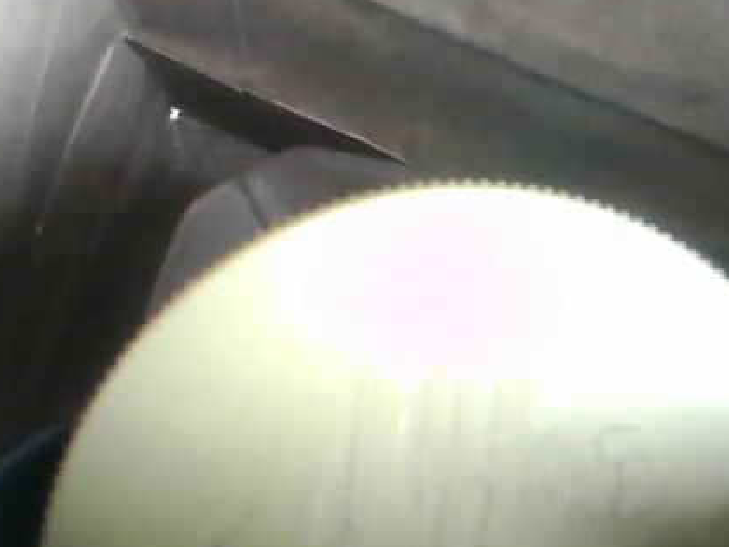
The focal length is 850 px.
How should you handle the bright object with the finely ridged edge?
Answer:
Grip it gently but firmly by its ridged edge, and move it slowly so it doesn't bump the things around it.
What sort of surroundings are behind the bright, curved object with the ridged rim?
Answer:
dark grey surfaces
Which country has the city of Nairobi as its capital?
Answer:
Kenya
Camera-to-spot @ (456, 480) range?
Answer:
Approximately 7.8 cm
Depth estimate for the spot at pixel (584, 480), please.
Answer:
Approximately 7.8 cm
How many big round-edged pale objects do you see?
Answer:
There is one big round-edged pale object.
